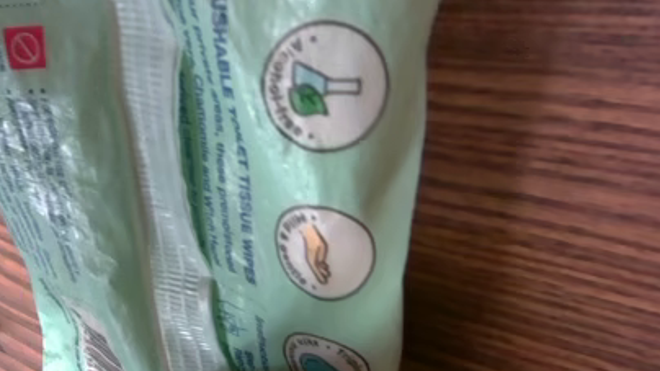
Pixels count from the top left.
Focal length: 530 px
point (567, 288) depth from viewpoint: 76 millimetres
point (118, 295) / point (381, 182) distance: 57 millimetres
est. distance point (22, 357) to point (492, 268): 142 millimetres
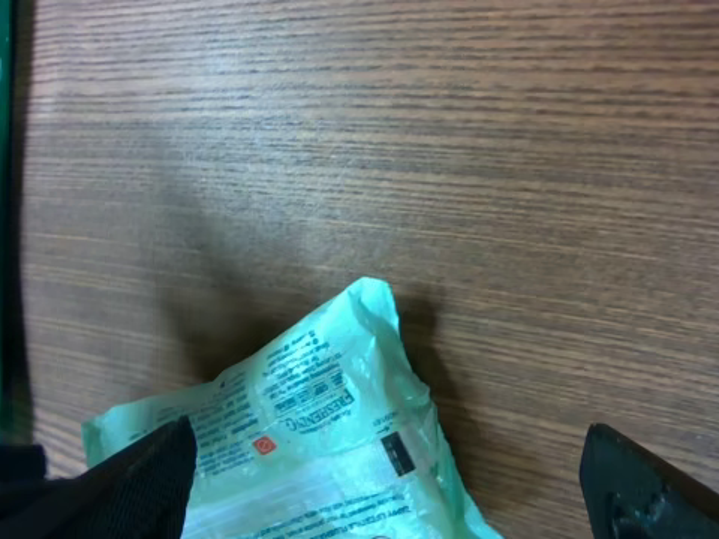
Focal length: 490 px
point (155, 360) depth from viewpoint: 187 millimetres
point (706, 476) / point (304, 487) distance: 105 millimetres
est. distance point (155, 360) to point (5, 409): 92 millimetres
